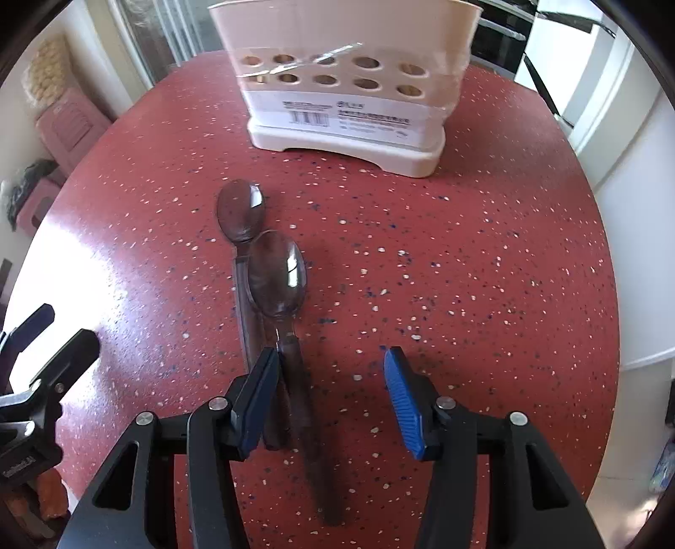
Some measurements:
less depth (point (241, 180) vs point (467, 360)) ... Point (467, 360)
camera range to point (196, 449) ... 53 mm
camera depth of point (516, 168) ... 170 mm
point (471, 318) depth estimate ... 128 mm
